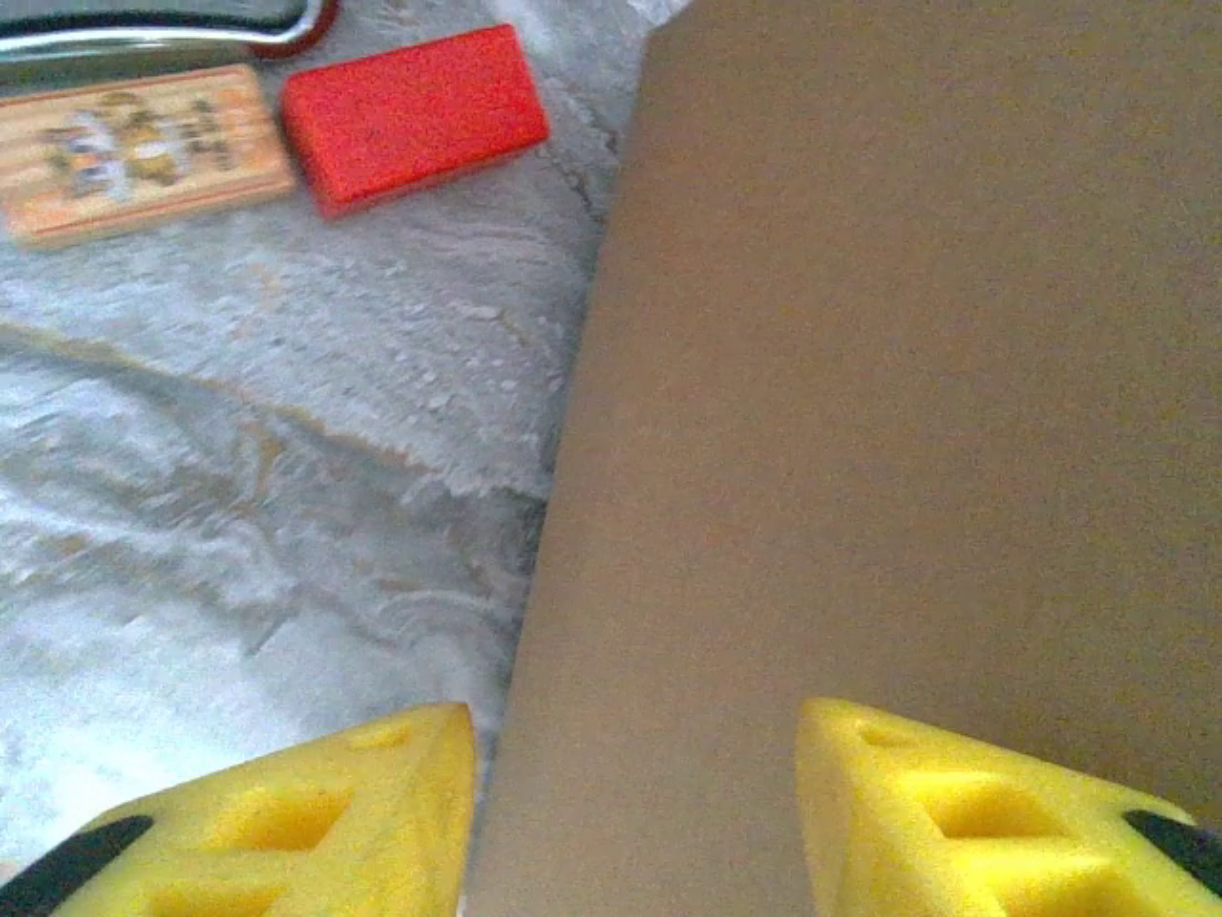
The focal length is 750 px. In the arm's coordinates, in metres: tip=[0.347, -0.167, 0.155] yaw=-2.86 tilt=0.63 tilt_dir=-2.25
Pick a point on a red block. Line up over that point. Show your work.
Red block: pixel (415, 115)
Going straight down, the gripper lands at: (376, 539)
Gap right in the picture ≈ 0.007 m
Gap up in the picture ≈ 0.109 m
Picture right, in the arm's axes = (cos(yaw), sin(yaw)) = (cos(-2.86), sin(-2.86)) = (-0.961, -0.278)
Picture up, in the arm's axes = (-sin(yaw), cos(yaw)) = (0.278, -0.961)
Move = gap right × picture right + gap up × picture up = 0.007 × (-0.961, -0.278) + 0.109 × (0.278, -0.961) = (0.024, -0.107) m
Goal = tip + move = (0.347, -0.167) + (0.024, -0.107) = (0.371, -0.274) m
Distance to move = √(0.024² + (-0.107)²) = 0.110 m
Already lined up (within 0.02 m)? 0.110 ≥ 0.02, so no
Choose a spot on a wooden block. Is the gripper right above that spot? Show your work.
Wooden block: pixel (134, 155)
Going straight down, the gripper lands at: (376, 539)
Gap right in the picture ≈ -0.053 m
Gap up in the picture ≈ 0.097 m
Picture right, in the arm's axes = (cos(yaw), sin(yaw)) = (cos(-2.86), sin(-2.86)) = (-0.961, -0.278)
Picture up, in the arm's axes = (-sin(yaw), cos(yaw)) = (0.278, -0.961)
Move = gap right × picture right + gap up × picture up = -0.053 × (-0.961, -0.278) + 0.097 × (0.278, -0.961) = (0.078, -0.078) m
Goal = tip + move = (0.347, -0.167) + (0.078, -0.078) = (0.425, -0.245) m
Distance to move = √(0.078² + (-0.078)²) = 0.110 m
Lined up (within 0.02 m)? 0.110 ≥ 0.02, so no
